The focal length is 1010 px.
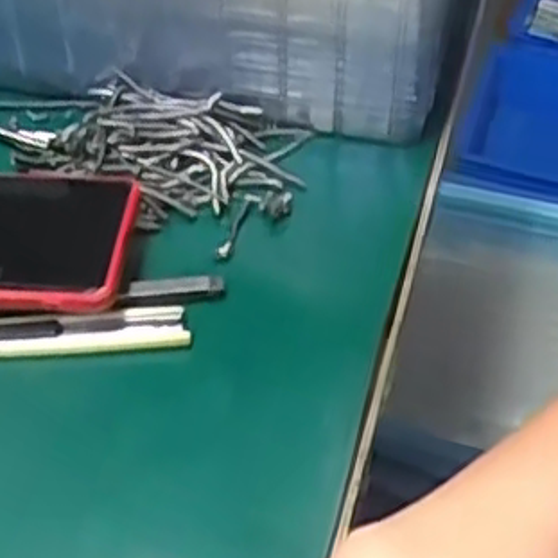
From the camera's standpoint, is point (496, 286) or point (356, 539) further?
point (496, 286)

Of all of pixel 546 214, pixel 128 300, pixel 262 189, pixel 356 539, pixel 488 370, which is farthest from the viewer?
pixel 546 214

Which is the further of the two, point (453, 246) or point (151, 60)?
point (453, 246)

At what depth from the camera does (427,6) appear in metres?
0.47

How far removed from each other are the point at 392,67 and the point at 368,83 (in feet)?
0.05

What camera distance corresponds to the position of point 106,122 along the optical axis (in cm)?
49.1

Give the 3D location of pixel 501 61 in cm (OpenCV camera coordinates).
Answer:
(32.8, -32.0, 148.0)

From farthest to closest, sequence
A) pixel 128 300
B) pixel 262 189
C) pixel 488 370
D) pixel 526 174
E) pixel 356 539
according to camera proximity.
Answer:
pixel 526 174 → pixel 488 370 → pixel 262 189 → pixel 128 300 → pixel 356 539

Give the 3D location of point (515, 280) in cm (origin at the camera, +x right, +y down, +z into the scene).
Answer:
(19.3, 0.1, 81.8)

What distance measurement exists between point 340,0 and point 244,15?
1.79 inches

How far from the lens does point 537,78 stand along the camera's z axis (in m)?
1.48

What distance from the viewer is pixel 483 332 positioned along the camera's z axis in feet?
2.60

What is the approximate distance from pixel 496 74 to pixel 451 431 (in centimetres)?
84.5

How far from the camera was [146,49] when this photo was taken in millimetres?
500

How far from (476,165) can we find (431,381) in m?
0.61

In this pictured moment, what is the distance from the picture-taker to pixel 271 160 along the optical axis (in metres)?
0.51

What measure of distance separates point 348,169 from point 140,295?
0.14 meters

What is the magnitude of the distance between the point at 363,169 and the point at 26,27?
0.18 metres

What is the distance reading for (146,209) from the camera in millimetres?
462

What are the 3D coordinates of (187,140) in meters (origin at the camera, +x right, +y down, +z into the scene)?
(-0.044, -0.067, 0.491)

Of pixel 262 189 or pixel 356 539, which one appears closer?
pixel 356 539

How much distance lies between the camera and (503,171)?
1.34 m

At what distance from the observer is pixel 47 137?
0.51 metres
